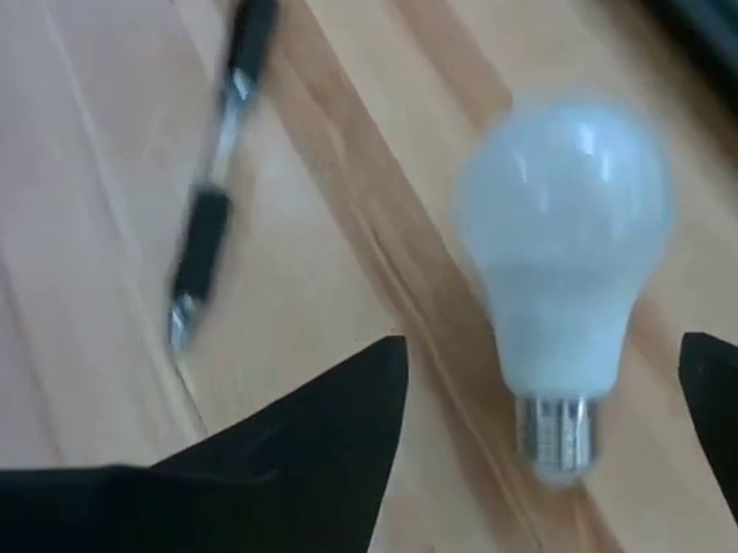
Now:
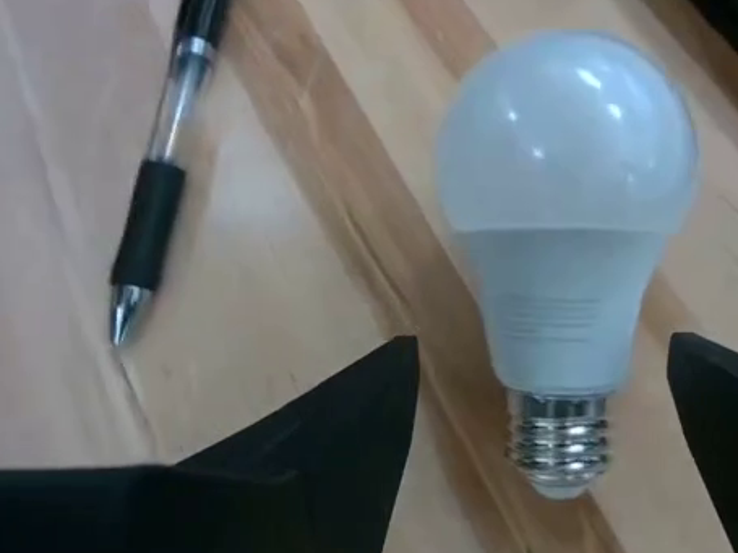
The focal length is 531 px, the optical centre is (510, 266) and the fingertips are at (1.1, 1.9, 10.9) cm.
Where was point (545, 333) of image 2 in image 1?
[548, 350]
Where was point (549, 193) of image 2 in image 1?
[554, 233]
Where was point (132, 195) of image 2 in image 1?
[182, 217]
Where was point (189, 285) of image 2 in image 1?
[236, 296]
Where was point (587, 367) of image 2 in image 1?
[582, 377]
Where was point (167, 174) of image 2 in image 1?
[215, 200]
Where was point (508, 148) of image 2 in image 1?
[521, 195]
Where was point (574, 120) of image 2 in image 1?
[575, 176]
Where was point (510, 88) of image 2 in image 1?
[523, 145]
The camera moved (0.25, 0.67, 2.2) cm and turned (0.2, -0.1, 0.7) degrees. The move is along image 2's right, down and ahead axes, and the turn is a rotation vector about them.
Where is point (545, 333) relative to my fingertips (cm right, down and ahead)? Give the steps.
Same point in image 1: (548, 350)
Lens distortion: small
With the camera's turn undone = (548, 350) rotated by (-0.2, 0.1, -0.7) degrees = (550, 351)
Disparity in y = 351 − 333 = 18 px
Pixels from centre = 351 − 266 = 85 px
Depth = (focal length × move down − pixels from centre × move ahead) / disparity = (531 × 0.67 − 85 × 2.2) / 18 = (355.77 − 187) / 18 = 168.77 / 18 = 9.4 cm
Right of the camera = (x − centre x) × depth / focal length = (545 − 510) × 9.4 / 531 = 0.6 cm
Down from the camera = (y − centre y) × depth / focal length = (333 − 266) × 9.4 / 531 = 1.2 cm
Offset = (right, down, depth) − fingertips = (0.6, 1.2, 9.4) − (1.1, 1.9, 10.9) = (-0.5, -0.7, -1.5) cm
Between the fingers? maybe
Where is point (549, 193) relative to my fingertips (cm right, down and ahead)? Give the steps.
Same point in image 1: (554, 233)
Lens distortion: small
With the camera's turn undone = (554, 233) rotated by (-0.2, 0.1, -0.7) degrees = (555, 234)
Disparity in y = 234 − 193 = 41 px
Pixels from centre = 234 − 266 = -32 px
Depth = (focal length × move down − pixels from centre × move ahead) / disparity = (531 × 0.67 − (-32) × 2.2) / 41 = (355.77 − (-70.4)) / 41 = 426.17 / 41 = 10.4 cm
Right of the camera = (x − centre x) × depth / focal length = (549 − 510) × 10.4 / 531 = 0.8 cm
Down from the camera = (y − centre y) × depth / focal length = (193 − 266) × 10.4 / 531 = -1.4 cm
Offset = (right, down, depth) − fingertips = (0.8, -1.4, 10.4) − (1.1, 1.9, 10.9) = (-0.3, -3.3, -0.5) cm
Between the fingers? no
